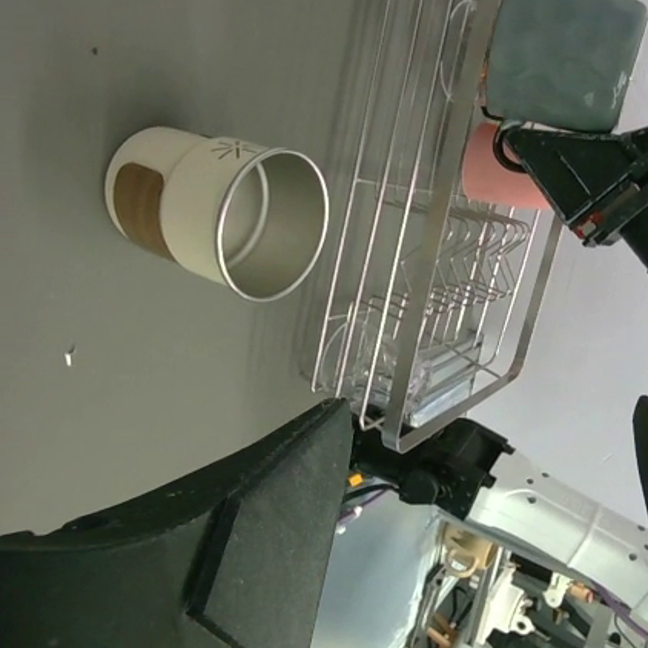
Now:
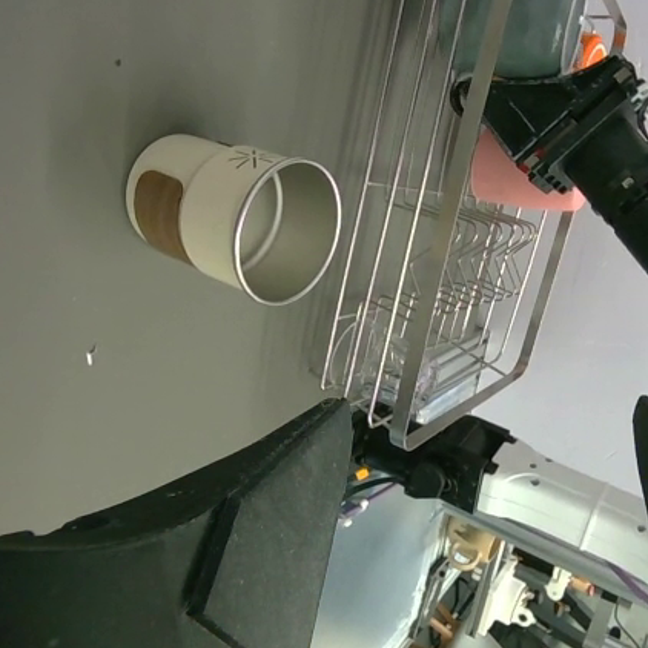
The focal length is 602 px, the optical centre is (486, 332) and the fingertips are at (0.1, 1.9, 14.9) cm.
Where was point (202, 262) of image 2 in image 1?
[184, 257]
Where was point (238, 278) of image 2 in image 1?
[222, 274]
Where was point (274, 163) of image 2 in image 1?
[257, 153]
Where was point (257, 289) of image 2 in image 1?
[242, 285]
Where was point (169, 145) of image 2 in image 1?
[150, 137]
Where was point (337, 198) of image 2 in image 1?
[324, 192]
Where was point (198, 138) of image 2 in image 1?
[180, 131]
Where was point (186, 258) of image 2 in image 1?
[168, 254]
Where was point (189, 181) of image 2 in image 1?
[170, 173]
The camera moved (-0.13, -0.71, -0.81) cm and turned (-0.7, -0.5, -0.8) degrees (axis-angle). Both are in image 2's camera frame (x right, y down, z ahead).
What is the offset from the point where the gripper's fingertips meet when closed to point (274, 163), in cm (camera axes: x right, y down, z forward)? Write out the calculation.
Same point in image 1: (257, 153)
Lens distortion: small
Corrected for the turn = (257, 153) rotated by (0.7, 0.5, 0.8) degrees = (265, 142)
Shift in y = 142 - 163 = -21 px
Pixels from centre = 142 - 332 = -190 px
Depth = (focal length * move down - pixels from centre * move ahead) / shift = (602 * (-0.71) - (-190) * (-0.81)) / (-21) = (-427.42 - 153.9) / (-21) = -581.32 / (-21) = 27.7 cm
Right of the camera = (x - centre x) * depth / focal length = (274 - 486) * 27.7 / 602 = -9.8 cm
Down from the camera = (y - centre y) * depth / focal length = (163 - 332) * 27.7 / 602 = -7.8 cm
From the fingertips = (right, down, depth) - fingertips = (-9.8, -7.8, 27.7) - (0.1, 1.9, 14.9) = (-9.9, -9.7, 12.8) cm
Between the fingers? no
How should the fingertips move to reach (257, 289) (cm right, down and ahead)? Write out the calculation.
Same point in image 1: (242, 285)
Lens distortion: small
Corrected for the turn = (242, 285) rotated by (0.7, 0.5, 0.8) degrees = (249, 274)
Shift in y = 274 - 289 = -15 px
Pixels from centre = 274 - 332 = -58 px
Depth = (focal length * move down - pixels from centre * move ahead) / shift = (602 * (-0.71) - (-58) * (-0.81)) / (-15) = (-427.42 - 46.98) / (-15) = -474.4 / (-15) = 31.6 cm
Right of the camera = (x - centre x) * depth / focal length = (257 - 486) * 31.6 / 602 = -12.0 cm
Down from the camera = (y - centre y) * depth / focal length = (289 - 332) * 31.6 / 602 = -2.3 cm
From the fingertips = (right, down, depth) - fingertips = (-12.0, -2.3, 31.6) - (0.1, 1.9, 14.9) = (-12.1, -4.2, 16.7) cm
Between the fingers? no
